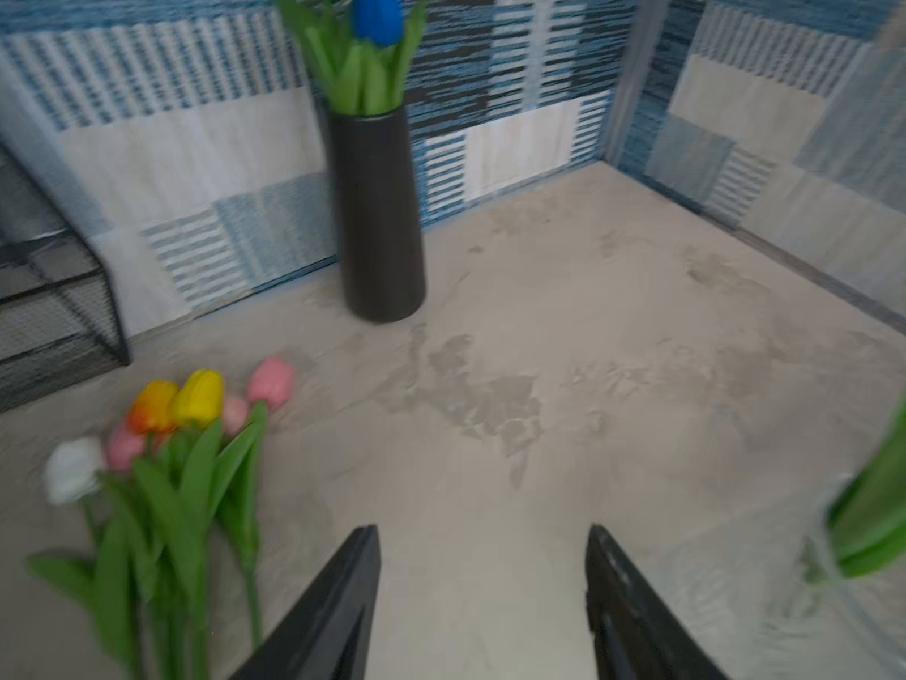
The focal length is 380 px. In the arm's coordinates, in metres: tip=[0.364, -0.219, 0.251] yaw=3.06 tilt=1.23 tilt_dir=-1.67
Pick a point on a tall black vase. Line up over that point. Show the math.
Tall black vase: pixel (379, 211)
Spot straight below the gripper: (457, 659)
Error right in the picture ≈ -0.083 m
Error up in the picture ≈ 0.289 m
Picture right, in the arm's axes = (cos(yaw), sin(yaw)) = (cos(3.06), sin(3.06)) = (-0.997, 0.082)
Picture up, in the arm's axes = (-sin(yaw), cos(yaw)) = (-0.082, -0.997)
Move = error right × picture right + error up × picture up = -0.083 × (-0.997, 0.082) + 0.289 × (-0.082, -0.997) = (0.059, -0.295) m
New position = tip + move = (0.364, -0.219) + (0.059, -0.295) = (0.423, -0.514) m
Length of the move = √(0.059² + (-0.295)²) = 0.301 m
Already lined up (within 0.02 m)? 0.301 ≥ 0.02, so no
